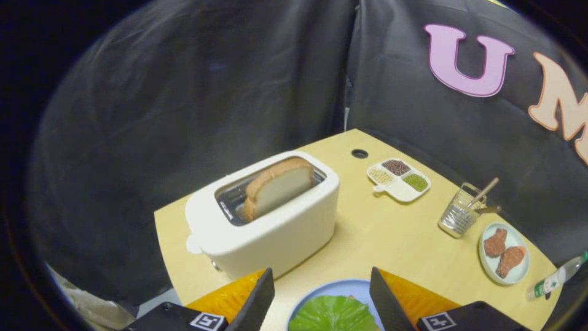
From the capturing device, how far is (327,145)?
2.230 ft

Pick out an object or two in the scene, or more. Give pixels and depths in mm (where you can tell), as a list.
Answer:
- wooden table (386,237): 359 mm
- green leaf (333,329): 186 mm
- white toaster (266,227): 212 mm
- small bottle (558,275)
- blue plate (324,292): 255 mm

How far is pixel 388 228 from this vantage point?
1.245 feet

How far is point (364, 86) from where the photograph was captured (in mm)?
721

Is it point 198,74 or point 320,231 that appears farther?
point 198,74

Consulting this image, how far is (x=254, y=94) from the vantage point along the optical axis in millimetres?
600

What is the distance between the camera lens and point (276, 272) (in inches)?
11.16

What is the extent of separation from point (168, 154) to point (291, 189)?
1.647ft

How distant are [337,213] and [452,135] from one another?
19.94 inches

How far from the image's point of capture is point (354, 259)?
1.072ft

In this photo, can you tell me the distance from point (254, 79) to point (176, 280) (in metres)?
0.633

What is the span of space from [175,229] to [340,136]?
638mm

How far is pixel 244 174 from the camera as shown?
280 mm

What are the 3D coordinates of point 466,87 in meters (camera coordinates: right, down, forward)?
(0.489, -0.308, 0.398)

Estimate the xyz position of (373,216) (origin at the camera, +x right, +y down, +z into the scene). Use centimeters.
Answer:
(17.8, 13.0, 41.1)

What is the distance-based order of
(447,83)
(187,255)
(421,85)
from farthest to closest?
(421,85) → (447,83) → (187,255)

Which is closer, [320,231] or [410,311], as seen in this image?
[410,311]

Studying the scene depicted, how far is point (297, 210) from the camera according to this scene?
231 millimetres
